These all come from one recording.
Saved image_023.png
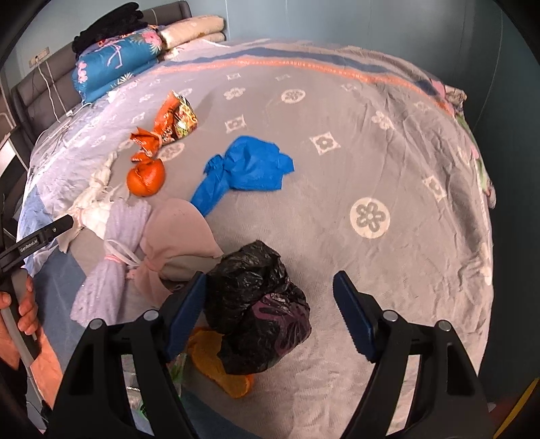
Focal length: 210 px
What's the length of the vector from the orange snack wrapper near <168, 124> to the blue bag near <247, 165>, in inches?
7.2 inches
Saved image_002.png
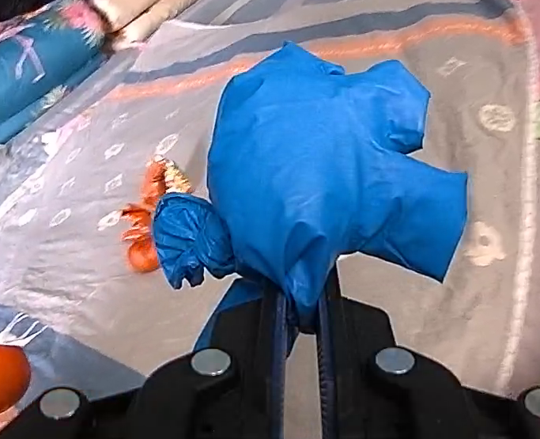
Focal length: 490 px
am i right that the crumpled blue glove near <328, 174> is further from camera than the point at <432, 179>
No
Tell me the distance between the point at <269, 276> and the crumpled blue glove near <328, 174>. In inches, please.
1.0 inches
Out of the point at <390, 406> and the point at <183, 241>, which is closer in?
The point at <390, 406>
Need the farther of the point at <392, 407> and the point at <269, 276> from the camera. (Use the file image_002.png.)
The point at <269, 276>
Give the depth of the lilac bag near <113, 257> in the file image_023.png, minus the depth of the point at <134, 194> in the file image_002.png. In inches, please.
-26.6 inches
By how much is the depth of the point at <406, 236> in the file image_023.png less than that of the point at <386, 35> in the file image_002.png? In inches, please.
24.2 inches
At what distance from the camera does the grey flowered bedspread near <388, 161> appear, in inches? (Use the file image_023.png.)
9.1 inches
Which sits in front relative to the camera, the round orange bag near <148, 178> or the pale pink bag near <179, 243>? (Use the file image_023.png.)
The pale pink bag
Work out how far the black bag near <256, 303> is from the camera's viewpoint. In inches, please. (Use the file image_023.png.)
4.4 inches
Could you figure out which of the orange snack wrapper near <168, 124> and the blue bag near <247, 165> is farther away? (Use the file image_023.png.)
The orange snack wrapper
